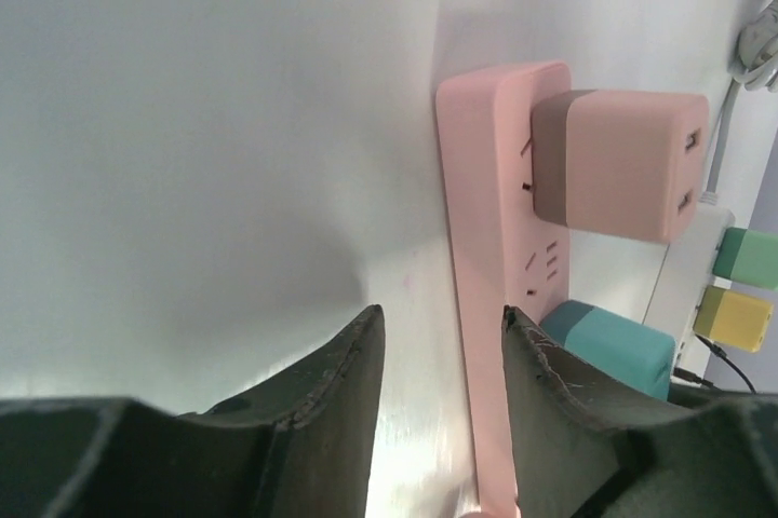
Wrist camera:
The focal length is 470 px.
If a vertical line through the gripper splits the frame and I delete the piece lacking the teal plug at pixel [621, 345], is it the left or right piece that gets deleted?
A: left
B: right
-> A
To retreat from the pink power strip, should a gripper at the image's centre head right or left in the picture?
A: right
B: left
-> B
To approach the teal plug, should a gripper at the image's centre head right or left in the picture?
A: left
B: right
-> B
